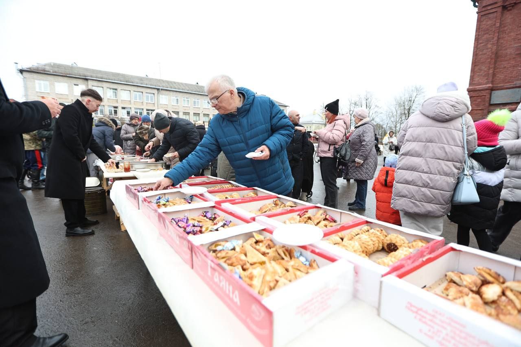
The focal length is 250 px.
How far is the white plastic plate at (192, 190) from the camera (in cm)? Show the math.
Endpoints: (179, 190), (207, 190)
True size ≈ 22.8 cm
Size in pixels = 207 - 179 = 28 px
Depth = focal length * true size / size in pixels = 250 * 22.8 / 28 = 203.6 cm
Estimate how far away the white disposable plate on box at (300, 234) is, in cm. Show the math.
Endpoints: (272, 234), (323, 234)
True size ≈ 23.1 cm
Size in pixels = 323 - 272 = 51 px
Depth = focal length * true size / size in pixels = 250 * 23.1 / 51 = 113.2 cm
